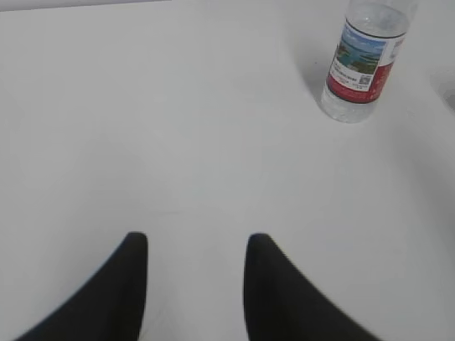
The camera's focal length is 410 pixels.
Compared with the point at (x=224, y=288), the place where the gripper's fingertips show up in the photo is higher.
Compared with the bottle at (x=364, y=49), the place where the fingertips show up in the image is lower.
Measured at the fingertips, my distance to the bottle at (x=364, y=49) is 36 centimeters.
